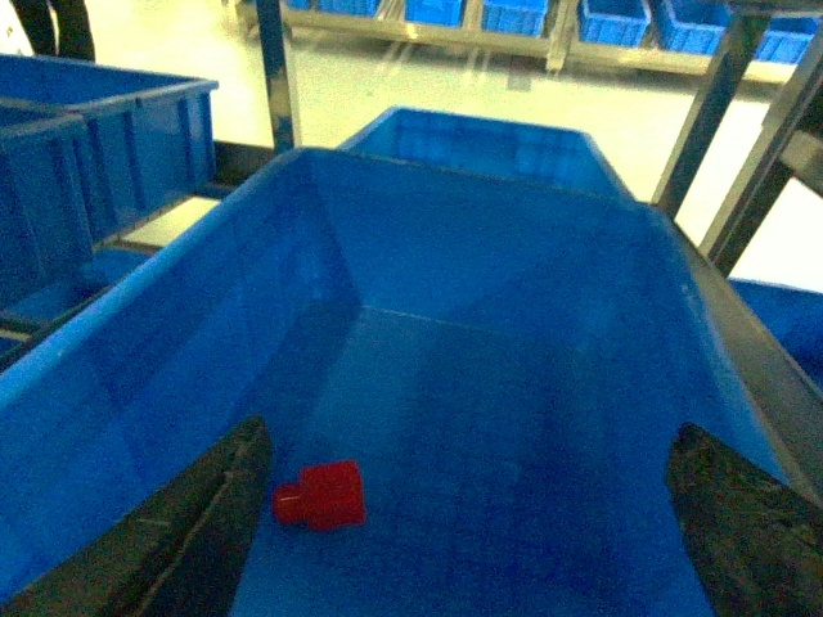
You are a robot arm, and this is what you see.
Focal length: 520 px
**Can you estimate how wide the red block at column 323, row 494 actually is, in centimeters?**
roughly 4.3cm

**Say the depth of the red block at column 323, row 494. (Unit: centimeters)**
roughly 34.2cm

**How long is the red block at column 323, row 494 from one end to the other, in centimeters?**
roughly 6.2cm

